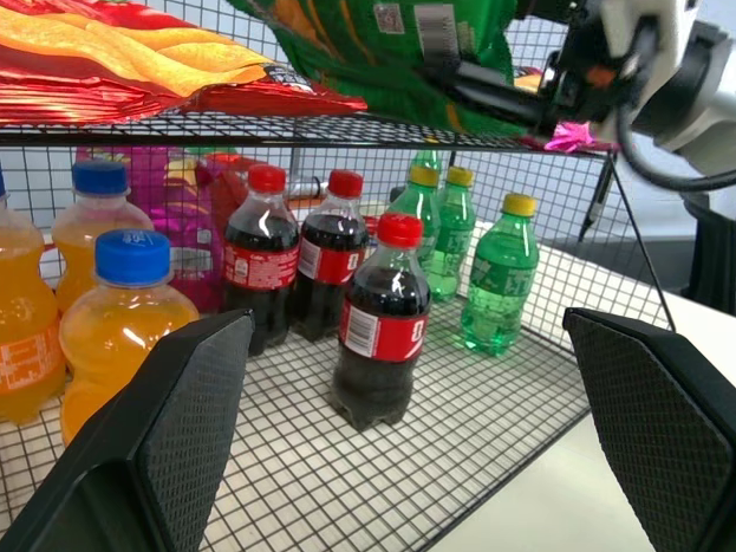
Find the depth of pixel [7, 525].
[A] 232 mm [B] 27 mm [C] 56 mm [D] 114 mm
A
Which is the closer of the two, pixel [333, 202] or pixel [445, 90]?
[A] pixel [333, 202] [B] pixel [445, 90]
B
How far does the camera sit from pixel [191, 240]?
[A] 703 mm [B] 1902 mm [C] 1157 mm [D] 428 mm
D
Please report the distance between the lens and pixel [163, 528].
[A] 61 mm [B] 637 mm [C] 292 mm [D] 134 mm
A
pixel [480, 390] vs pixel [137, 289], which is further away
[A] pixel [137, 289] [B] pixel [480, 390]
B
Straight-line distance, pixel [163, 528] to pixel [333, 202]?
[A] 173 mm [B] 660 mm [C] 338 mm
C
